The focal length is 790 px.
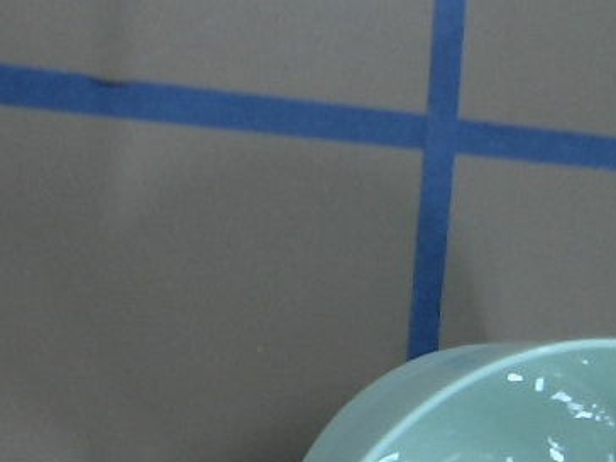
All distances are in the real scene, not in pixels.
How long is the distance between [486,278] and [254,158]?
79 mm

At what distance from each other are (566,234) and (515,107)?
4.2 centimetres

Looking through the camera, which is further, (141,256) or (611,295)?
(611,295)

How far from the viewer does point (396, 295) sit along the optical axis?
8.96 inches

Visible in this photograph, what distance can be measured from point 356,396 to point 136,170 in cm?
8.7

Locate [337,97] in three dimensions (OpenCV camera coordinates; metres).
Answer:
(0.008, -0.037, 0.218)

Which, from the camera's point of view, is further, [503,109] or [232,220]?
[503,109]

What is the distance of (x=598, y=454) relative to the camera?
0.732 feet

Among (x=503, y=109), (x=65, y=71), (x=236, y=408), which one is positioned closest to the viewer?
(x=65, y=71)

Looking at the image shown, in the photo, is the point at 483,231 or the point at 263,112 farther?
the point at 483,231

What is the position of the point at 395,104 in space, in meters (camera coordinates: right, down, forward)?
(0.024, -0.036, 0.224)

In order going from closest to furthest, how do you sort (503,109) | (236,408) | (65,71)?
1. (65,71)
2. (236,408)
3. (503,109)

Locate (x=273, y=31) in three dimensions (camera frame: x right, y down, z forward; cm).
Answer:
(-0.9, -5.4, 21.1)

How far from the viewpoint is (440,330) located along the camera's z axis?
0.23 meters

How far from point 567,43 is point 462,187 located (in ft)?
0.18

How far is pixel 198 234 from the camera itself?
207mm

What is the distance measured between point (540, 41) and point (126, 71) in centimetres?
12.2

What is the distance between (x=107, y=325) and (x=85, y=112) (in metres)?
0.06

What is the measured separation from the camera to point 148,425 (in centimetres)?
20.5

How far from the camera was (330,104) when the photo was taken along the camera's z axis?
0.22 metres

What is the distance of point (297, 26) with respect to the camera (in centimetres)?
21.3

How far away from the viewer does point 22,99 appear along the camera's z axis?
19.0cm

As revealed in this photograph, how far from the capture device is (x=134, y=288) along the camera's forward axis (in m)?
0.20
